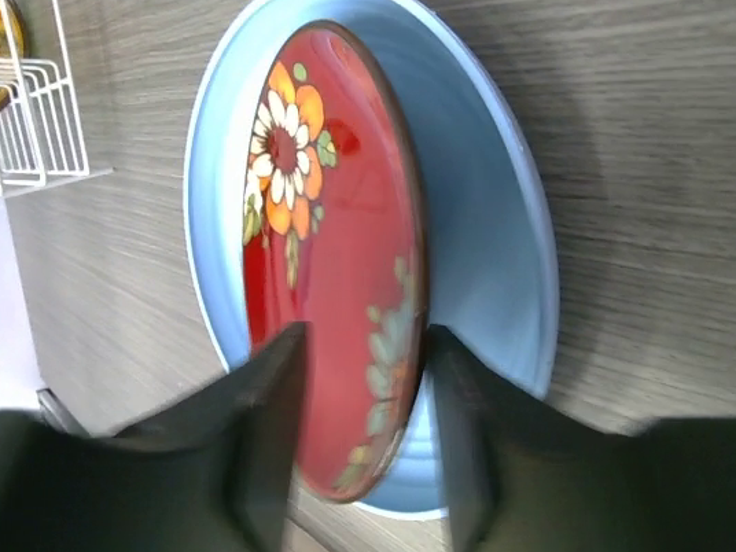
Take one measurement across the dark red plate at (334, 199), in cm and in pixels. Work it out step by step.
Actual span ~ 13.1 cm
Edge pixels: (324, 22), (343, 501)
Span in pixels = sqrt((343 - 324)**2 + (501 - 22)**2) = 479 px
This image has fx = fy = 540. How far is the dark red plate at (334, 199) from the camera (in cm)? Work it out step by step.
Distance = focal length * actual span / span in pixels = 540 * 13.1 / 479 = 14.8 cm
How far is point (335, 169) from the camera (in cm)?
14.9
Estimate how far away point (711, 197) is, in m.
0.13
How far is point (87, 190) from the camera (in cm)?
44.8
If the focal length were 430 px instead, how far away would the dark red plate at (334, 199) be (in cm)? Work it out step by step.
Distance = focal length * actual span / span in pixels = 430 * 13.1 / 479 = 11.8 cm
